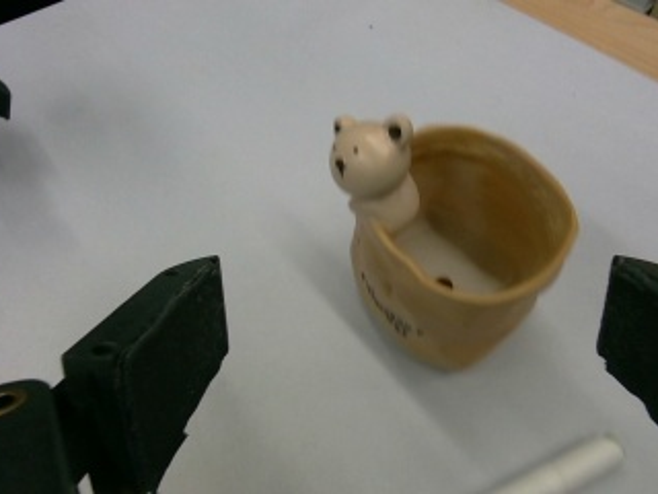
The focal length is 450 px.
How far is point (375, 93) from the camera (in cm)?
30.1
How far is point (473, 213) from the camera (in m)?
0.206
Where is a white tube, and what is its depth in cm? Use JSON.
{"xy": [589, 460], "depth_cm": 17.0}
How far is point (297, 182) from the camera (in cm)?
26.5
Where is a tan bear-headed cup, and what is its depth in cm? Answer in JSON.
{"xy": [453, 274], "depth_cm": 22.4}
